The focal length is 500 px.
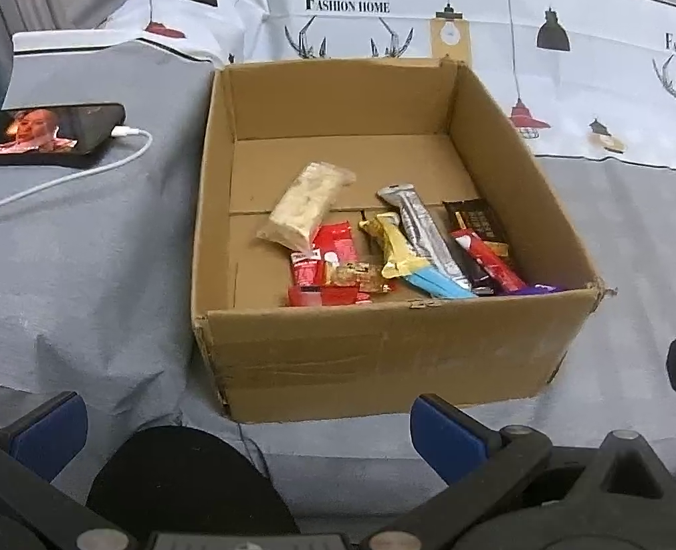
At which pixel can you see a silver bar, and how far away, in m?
(426,231), 0.464 m

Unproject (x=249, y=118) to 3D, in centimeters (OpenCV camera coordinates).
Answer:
(-9.8, -18.0, 54.5)

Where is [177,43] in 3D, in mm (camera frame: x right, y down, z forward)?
(-169, -258, 485)

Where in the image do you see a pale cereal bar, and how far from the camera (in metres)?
(307, 196), 0.456 metres

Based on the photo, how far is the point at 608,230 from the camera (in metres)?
0.530

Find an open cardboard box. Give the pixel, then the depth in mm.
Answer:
[386,358], 329 mm

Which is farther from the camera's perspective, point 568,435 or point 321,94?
point 321,94

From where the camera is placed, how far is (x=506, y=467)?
8.2 centimetres

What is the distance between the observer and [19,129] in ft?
1.125

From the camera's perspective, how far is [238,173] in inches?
20.66

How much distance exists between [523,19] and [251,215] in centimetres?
51.8

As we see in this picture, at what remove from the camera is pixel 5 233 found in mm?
282

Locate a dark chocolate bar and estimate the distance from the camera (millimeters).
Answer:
(479, 225), 463 millimeters

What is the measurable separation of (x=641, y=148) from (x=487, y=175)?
1.142 ft

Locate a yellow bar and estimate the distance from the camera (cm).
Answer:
[392, 248], 39.9 cm

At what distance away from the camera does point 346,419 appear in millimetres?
383

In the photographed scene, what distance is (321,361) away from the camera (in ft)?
1.058

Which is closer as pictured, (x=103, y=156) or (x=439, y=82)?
(x=103, y=156)

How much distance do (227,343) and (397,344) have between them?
108 mm

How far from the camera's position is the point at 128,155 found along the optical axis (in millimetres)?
348

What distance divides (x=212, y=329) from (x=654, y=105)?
0.778 m

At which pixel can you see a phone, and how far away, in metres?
(39, 134), 0.336 metres

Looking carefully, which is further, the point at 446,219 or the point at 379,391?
the point at 446,219
